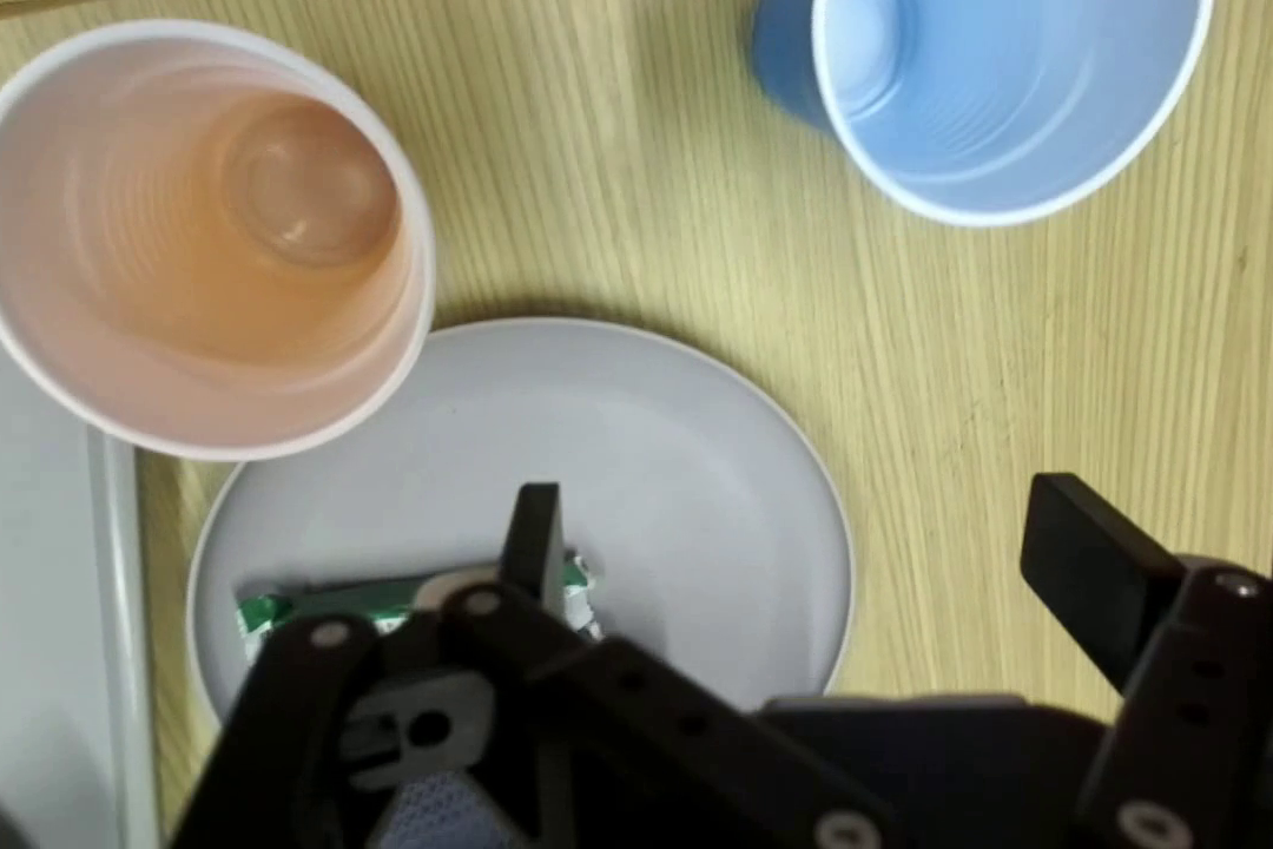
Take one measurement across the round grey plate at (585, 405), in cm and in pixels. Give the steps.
Real size ≈ 24.3 cm
Edges: (207, 520), (841, 510)
Size in pixels = √((841 - 207)² + (520 - 510)²) = 634 px
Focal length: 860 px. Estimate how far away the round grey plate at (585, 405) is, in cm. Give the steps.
Depth = focal length × real size / size in pixels = 860 × 24.3 / 634 = 33.0 cm
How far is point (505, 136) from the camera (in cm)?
29.2
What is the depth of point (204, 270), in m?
0.255
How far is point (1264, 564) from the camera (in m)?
0.422
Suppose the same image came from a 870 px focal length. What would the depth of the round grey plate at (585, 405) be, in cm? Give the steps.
Depth = focal length × real size / size in pixels = 870 × 24.3 / 634 = 33.3 cm
